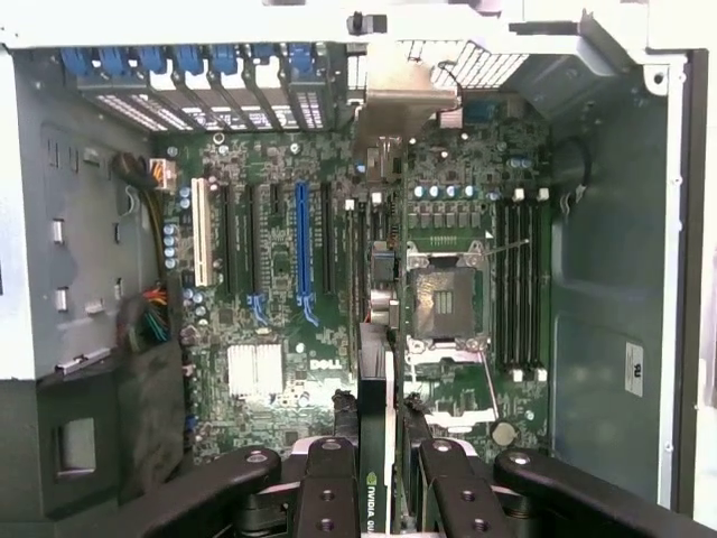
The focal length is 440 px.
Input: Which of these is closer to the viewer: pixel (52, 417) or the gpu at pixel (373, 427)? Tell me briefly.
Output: The gpu at pixel (373, 427) sits closer.
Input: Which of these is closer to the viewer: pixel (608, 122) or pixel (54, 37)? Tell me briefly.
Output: Pixel (54, 37) sits closer.
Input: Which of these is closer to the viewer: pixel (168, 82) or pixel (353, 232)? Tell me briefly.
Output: Pixel (168, 82) sits closer.
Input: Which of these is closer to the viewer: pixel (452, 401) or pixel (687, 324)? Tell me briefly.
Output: Pixel (687, 324) sits closer.
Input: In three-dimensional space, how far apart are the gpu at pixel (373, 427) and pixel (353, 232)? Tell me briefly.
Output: Just about 0.247 meters.
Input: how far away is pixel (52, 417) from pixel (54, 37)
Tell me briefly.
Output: I get 0.189 meters.
